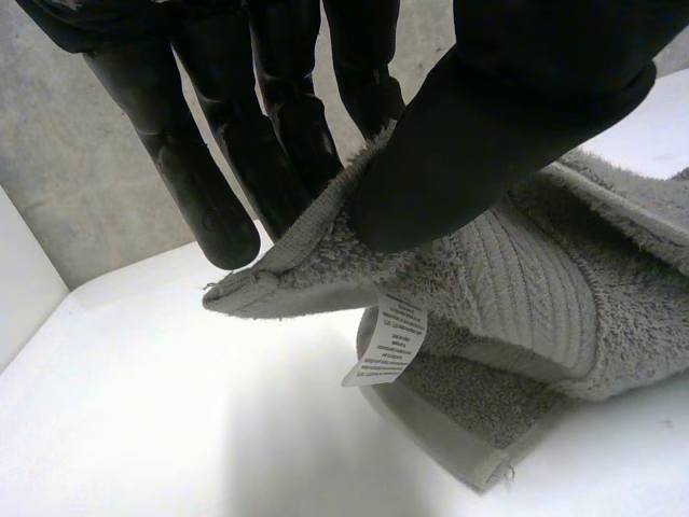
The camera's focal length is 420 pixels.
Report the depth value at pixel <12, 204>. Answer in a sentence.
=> I'd say 625 millimetres.
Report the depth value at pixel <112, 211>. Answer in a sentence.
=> I'd say 672 millimetres.
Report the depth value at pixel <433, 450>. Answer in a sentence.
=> I'd say 220 millimetres.
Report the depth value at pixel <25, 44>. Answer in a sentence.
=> I'd say 565 millimetres.
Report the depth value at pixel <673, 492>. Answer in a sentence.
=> I'd say 169 millimetres.
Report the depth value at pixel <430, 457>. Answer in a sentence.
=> I'd say 218 millimetres.
